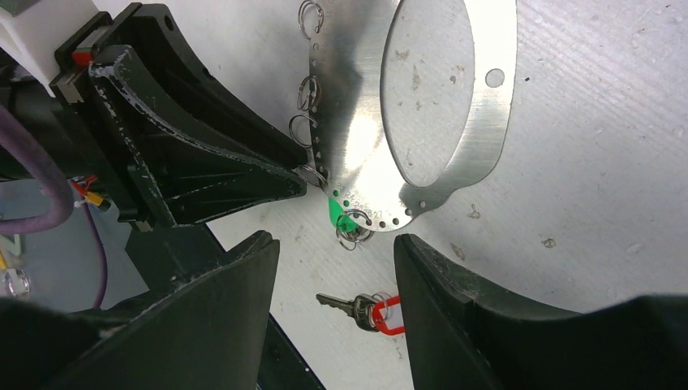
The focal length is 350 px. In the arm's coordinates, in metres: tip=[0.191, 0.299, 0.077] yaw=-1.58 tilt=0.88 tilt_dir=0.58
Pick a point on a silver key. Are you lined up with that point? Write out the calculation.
Silver key: at (357, 308)
Spot straight below the gripper: (404, 207)
Error right in the image ≈ -0.030 m
Error up in the image ≈ -0.072 m
Image right, in the arm's axes = (cos(yaw), sin(yaw)) = (cos(-1.58), sin(-1.58)) = (-0.009, -1.000)
Image up, in the arm's axes = (-sin(yaw), cos(yaw)) = (1.000, -0.009)
Move = error right × image right + error up × image up = -0.030 × (-0.009, -1.000) + (-0.072) × (1.000, -0.009) = (-0.072, 0.031) m
New position = tip + move = (0.191, 0.299) + (-0.072, 0.031) = (0.119, 0.330) m
Length of the move = √((-0.072)² + 0.031²) = 0.078 m
Lined up (within 0.02 m)? 0.078 ≥ 0.02, so no
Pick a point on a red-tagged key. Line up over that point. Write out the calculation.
Red-tagged key: at (388, 320)
Spot straight below the gripper: (404, 207)
Error right in the image ≈ -0.007 m
Error up in the image ≈ -0.073 m
Image right, in the arm's axes = (cos(yaw), sin(yaw)) = (cos(-1.58), sin(-1.58)) = (-0.009, -1.000)
Image up, in the arm's axes = (-sin(yaw), cos(yaw)) = (1.000, -0.009)
Move = error right × image right + error up × image up = -0.007 × (-0.009, -1.000) + (-0.073) × (1.000, -0.009) = (-0.073, 0.008) m
New position = tip + move = (0.191, 0.299) + (-0.073, 0.008) = (0.118, 0.307) m
Length of the move = √((-0.073)² + 0.008²) = 0.073 m
Lined up before moving (within 0.02 m)? 0.073 ≥ 0.02, so no
